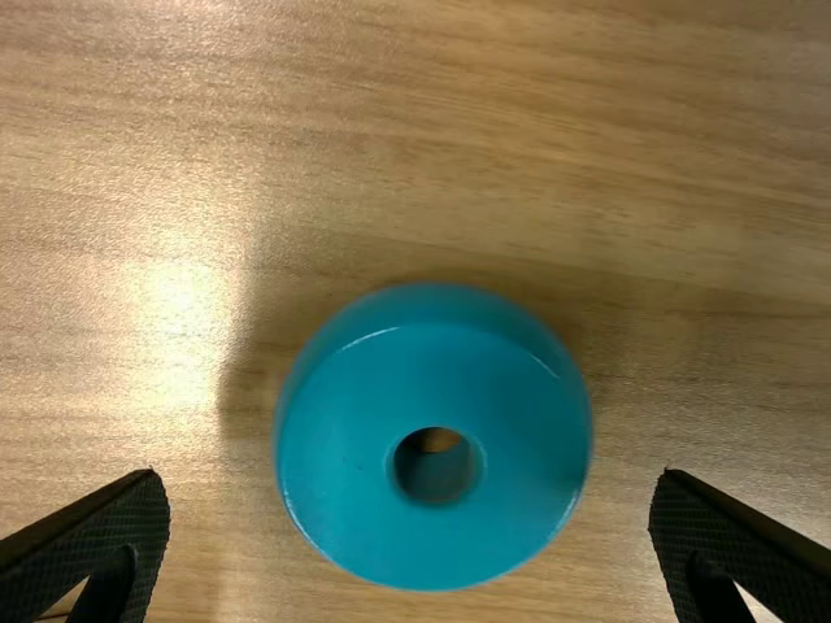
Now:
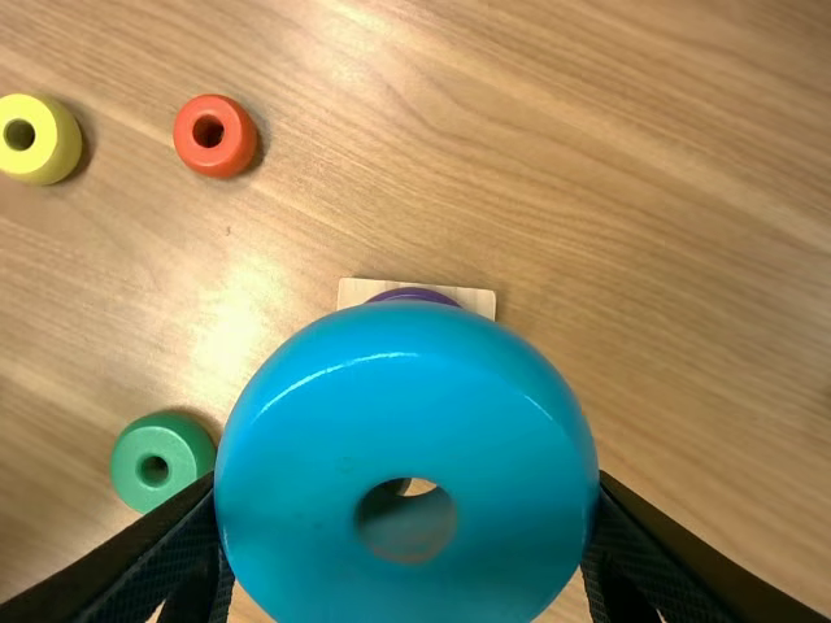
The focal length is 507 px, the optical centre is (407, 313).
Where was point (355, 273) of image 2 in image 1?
out of view
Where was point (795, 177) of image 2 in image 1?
[719, 132]
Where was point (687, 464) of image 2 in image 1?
out of view
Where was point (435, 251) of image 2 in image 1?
out of view
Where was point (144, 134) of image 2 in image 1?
out of view
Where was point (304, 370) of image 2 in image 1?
moved
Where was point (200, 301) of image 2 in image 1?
out of view
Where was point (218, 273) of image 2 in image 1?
out of view
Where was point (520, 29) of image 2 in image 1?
out of view
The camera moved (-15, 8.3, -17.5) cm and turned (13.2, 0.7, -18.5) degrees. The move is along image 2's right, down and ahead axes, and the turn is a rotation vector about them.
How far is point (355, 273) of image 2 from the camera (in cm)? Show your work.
In image 1: out of view, so can't triangulate
Depth ≈ 28.5 cm
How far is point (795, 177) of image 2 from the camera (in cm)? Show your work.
In image 1: (719, 132)
Lens distortion: small
Corrected for the turn = (719, 132) rotated by (-13.2, -0.7, 18.5) degrees = (723, 356)
Disparity in y = 356 - 177 = 179 px
Pixels from centre = 356 - 313 = 43 px
Depth = (focal length * move down - pixels from centre * move ahead) / disparity = (507 * 8.3 - 43 * (-17.5)) / 179 = (4208.1 - (-752.5)) / 179 = 4960.6 / 179 = 27.7 cm
